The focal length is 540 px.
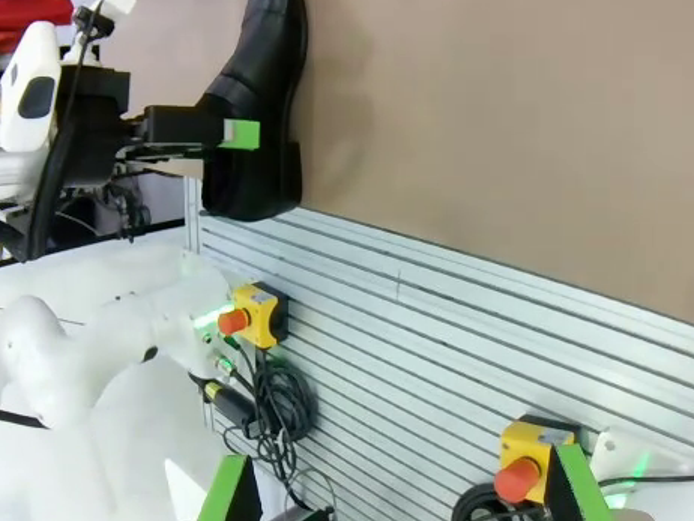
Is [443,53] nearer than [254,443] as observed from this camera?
Yes

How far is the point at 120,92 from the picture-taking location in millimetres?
377

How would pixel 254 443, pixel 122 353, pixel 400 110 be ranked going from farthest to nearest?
pixel 254 443 > pixel 122 353 > pixel 400 110

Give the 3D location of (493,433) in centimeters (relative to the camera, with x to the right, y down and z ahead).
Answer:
(17.7, 20.9, 62.2)

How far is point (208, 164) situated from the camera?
518 mm

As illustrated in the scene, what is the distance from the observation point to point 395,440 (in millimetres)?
748

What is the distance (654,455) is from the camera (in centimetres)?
47.3

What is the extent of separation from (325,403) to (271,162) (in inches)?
18.16

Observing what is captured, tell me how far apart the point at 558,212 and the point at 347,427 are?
0.56 m

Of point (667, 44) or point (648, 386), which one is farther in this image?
point (648, 386)

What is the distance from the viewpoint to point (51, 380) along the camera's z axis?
2.306ft

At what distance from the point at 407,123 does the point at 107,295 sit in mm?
921

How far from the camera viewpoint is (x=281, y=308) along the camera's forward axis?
84.7cm

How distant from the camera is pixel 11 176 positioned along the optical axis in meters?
0.33

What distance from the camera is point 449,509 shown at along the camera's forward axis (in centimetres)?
70.2

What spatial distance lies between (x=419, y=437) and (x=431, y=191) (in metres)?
0.40

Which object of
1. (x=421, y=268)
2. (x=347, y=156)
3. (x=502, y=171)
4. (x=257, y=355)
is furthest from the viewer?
(x=257, y=355)

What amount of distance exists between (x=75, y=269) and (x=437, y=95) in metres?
0.97

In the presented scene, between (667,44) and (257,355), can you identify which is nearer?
(667,44)

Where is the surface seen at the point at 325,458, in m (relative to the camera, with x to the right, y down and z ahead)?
(-0.040, 0.334, 0.881)

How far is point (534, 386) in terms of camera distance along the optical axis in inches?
22.40

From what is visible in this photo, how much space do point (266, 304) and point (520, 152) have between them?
52.6cm

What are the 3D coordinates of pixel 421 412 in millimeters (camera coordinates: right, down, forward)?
(98, 201, 700)
